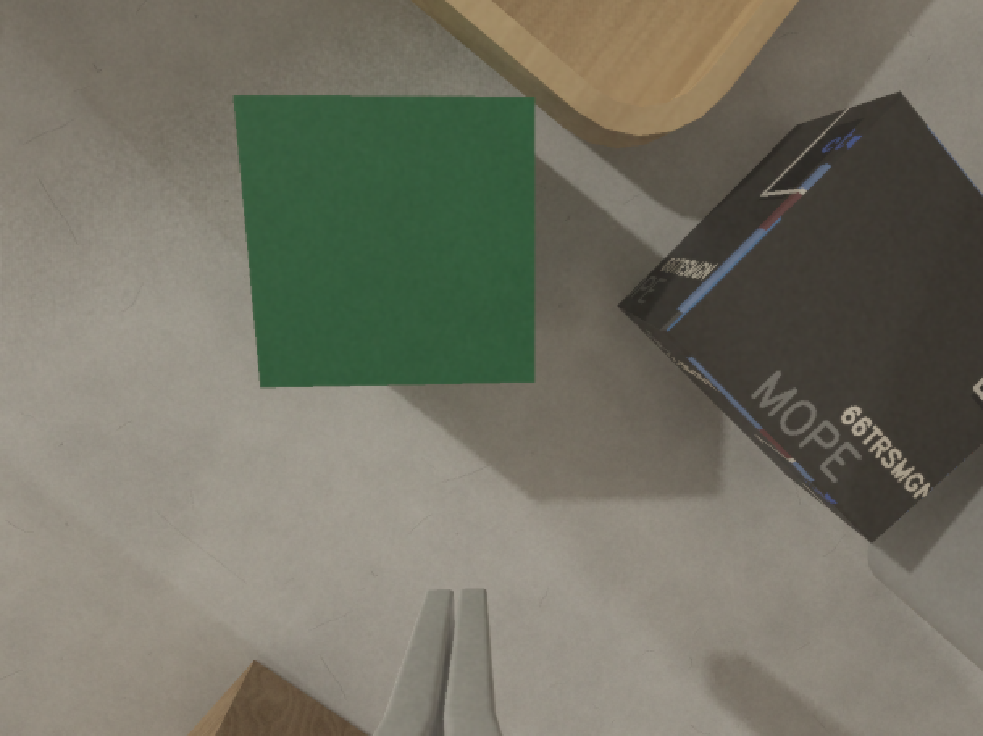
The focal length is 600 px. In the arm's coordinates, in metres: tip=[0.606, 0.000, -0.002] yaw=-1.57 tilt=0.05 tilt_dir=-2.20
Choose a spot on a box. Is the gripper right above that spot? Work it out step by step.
Box: pixel (853, 310)
Where the gripper would land: (465, 469)
Error right in the picture ≈ 0.088 m
Error up in the picture ≈ 0.051 m
Picture right, in the arm's axes = (cos(yaw), sin(yaw)) = (cos(-1.57), sin(-1.57)) = (0.001, -1.000)
Picture up, in the arm's axes = (-sin(yaw), cos(yaw)) = (1.000, 0.001)
Move = error right · picture right + error up · picture up = 0.088 · (0.001, -1.000) + 0.051 · (1.000, 0.001) = (0.051, -0.088) m
Target = tip + move = (0.606, 0.000) + (0.051, -0.088) = (0.657, -0.088) m
Length of the move = √(0.051² + (-0.088)²) = 0.102 m
Lined up (within 0.02 m)? 0.102 ≥ 0.02, so no
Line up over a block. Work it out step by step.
Block: pixel (389, 238)
Where the gripper would land: (465, 469)
Error right in the picture ≈ -0.011 m
Error up in the picture ≈ 0.069 m
Picture right, in the arm's axes = (cos(yaw), sin(yaw)) = (cos(-1.57), sin(-1.57)) = (0.001, -1.000)
Picture up, in the arm's axes = (-sin(yaw), cos(yaw)) = (1.000, 0.001)
Move = error right · picture right + error up · picture up = -0.011 · (0.001, -1.000) + 0.069 · (1.000, 0.001) = (0.069, 0.011) m
Target = tip + move = (0.606, 0.000) + (0.069, 0.011) = (0.675, 0.011) m
Length of the move = √(0.069² + 0.011²) = 0.070 m
Already lined up (within 0.02 m)? 0.070 ≥ 0.02, so no
